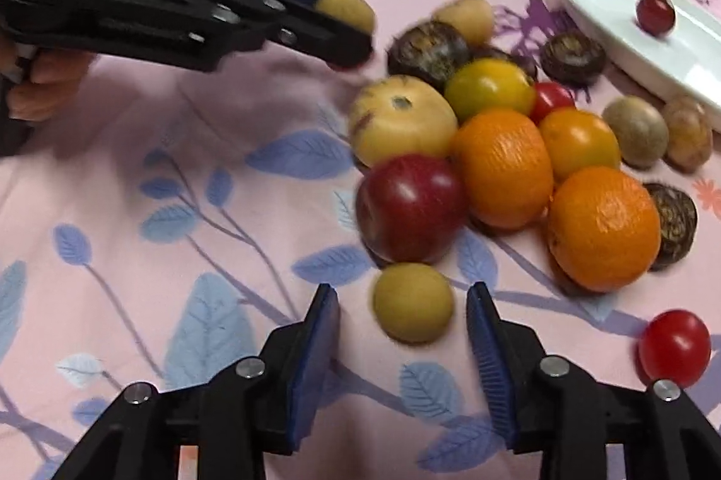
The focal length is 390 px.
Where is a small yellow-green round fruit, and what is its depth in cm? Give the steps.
Location: (412, 297)
Opposite edges: (372, 303), (453, 303)
Span in the image = 453 − 372 = 81 px
Actual span ≈ 2.6 cm
Depth = focal length × actual span ÷ span in the image = 390 × 2.6 ÷ 81 = 12.5 cm
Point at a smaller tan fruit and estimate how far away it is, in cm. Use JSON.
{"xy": [472, 16], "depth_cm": 20.2}
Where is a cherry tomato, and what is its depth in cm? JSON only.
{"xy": [654, 13], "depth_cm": 25.8}
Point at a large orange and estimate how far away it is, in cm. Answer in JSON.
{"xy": [602, 218], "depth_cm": 11.8}
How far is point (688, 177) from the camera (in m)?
0.183
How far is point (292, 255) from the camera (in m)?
0.140
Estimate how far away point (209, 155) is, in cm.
16.6
